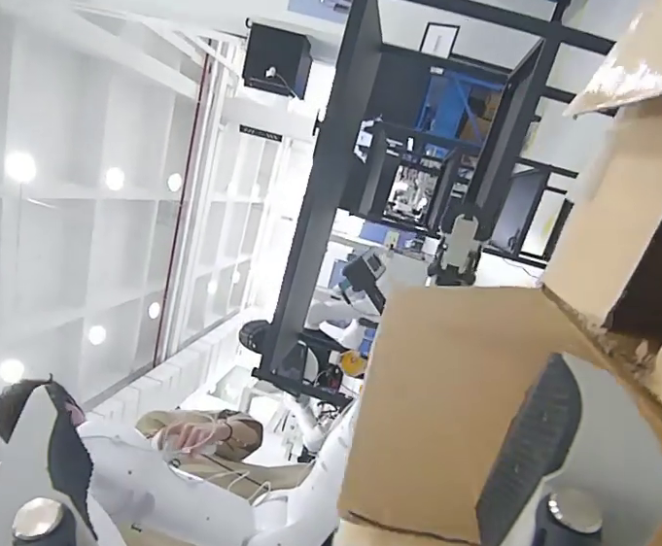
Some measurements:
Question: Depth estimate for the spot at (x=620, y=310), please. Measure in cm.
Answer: It's about 26.3 cm away.

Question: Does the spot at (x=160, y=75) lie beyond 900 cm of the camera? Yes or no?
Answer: no

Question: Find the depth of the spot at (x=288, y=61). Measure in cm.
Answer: Maybe 353.4 cm.

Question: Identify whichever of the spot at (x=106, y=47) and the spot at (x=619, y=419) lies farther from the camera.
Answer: The spot at (x=106, y=47) is the more distant one.

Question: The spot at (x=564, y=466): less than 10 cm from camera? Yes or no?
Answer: yes

